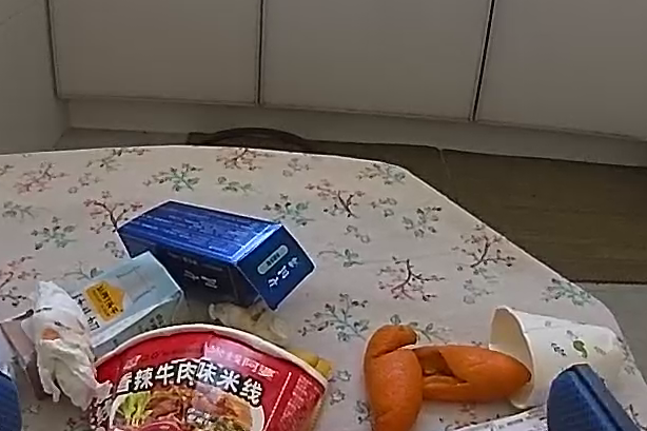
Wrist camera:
Is a rightward sweep from the image centre the one that risks meeting the blue box near x=226, y=255?
Options: no | yes
Answer: no
To put the paper cup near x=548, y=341 at the image centre by turning the camera, should the camera turn right or left?
Options: left | right
Answer: right
If only the right half of the picture were blacked out, would the paper cup be mostly blacked out too?
Options: no | yes
Answer: yes
